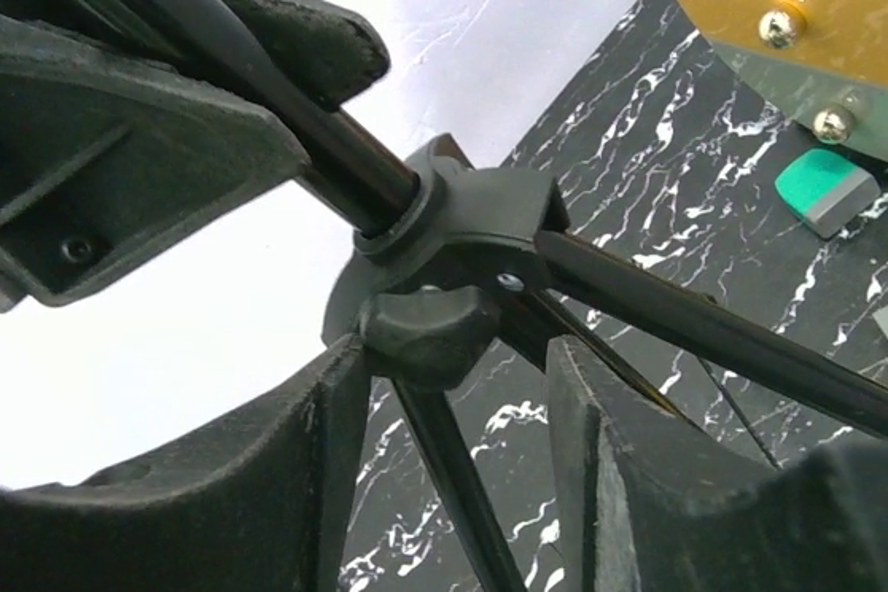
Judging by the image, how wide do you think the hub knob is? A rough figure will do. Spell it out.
Three centimetres.

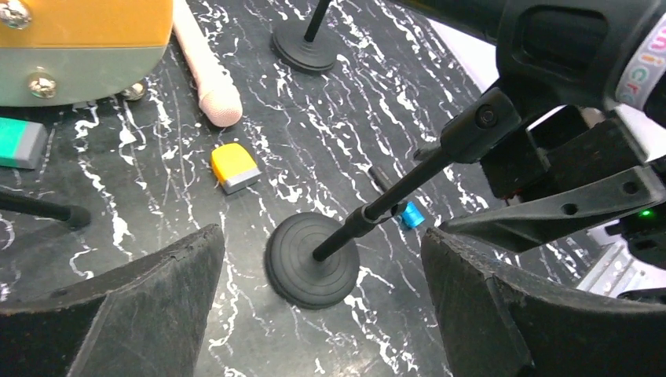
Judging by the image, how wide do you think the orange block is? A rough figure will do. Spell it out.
Five centimetres.

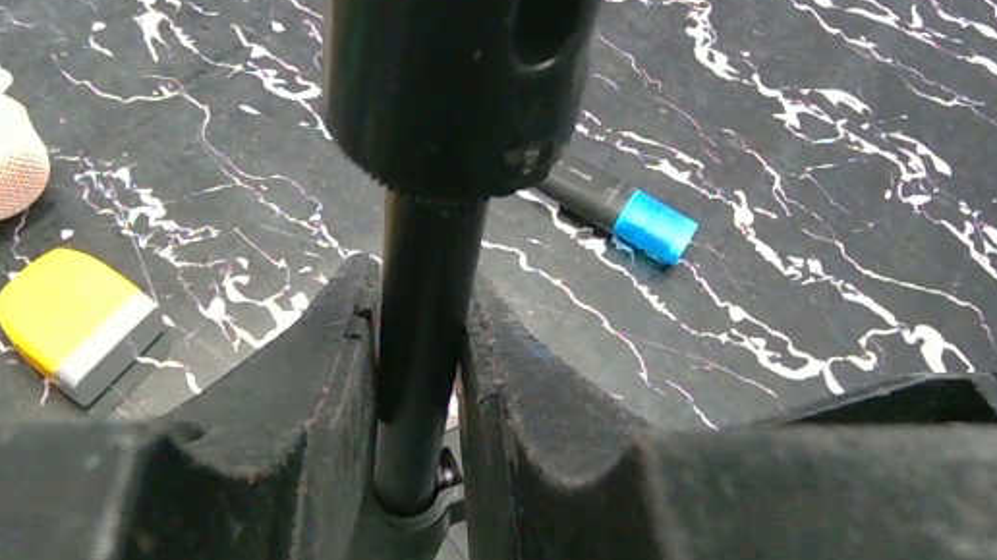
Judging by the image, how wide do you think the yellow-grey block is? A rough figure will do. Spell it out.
Five centimetres.

